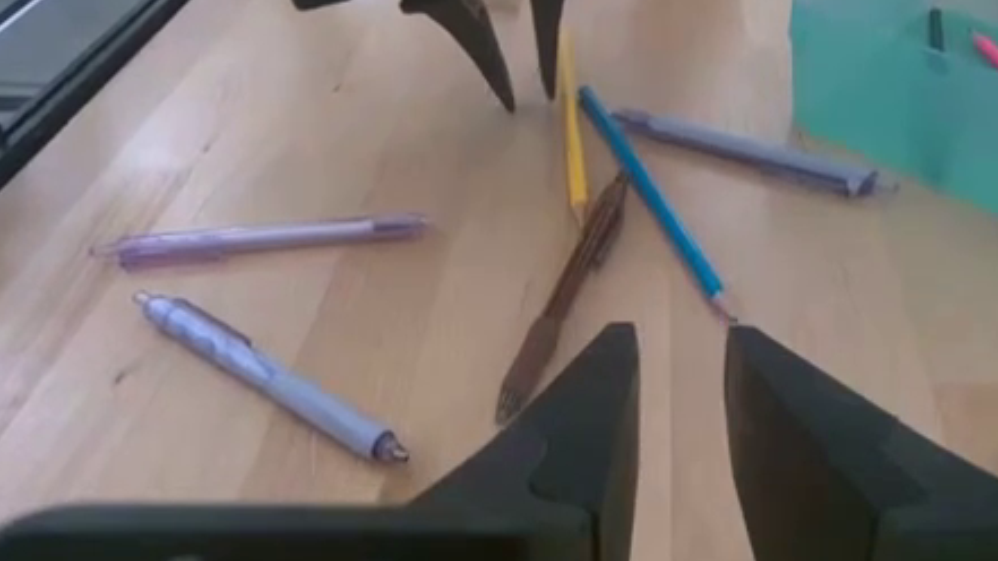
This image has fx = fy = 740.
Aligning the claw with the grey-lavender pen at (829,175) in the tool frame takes 9 cm to the right and 3 cm down.
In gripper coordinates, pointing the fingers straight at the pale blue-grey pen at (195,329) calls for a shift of 17 cm to the left and 7 cm down.
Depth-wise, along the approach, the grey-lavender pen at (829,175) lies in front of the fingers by 23 cm.
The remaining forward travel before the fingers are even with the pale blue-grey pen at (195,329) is 15 cm.
